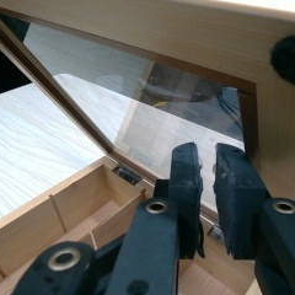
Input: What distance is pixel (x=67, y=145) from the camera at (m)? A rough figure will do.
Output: 0.49
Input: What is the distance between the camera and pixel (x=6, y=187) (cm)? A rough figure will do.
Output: 42
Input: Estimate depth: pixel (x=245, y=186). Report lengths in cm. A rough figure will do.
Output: 7
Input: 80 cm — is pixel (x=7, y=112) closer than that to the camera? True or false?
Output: true
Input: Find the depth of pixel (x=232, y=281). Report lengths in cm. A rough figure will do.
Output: 26
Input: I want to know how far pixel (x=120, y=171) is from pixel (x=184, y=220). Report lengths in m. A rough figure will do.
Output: 0.24
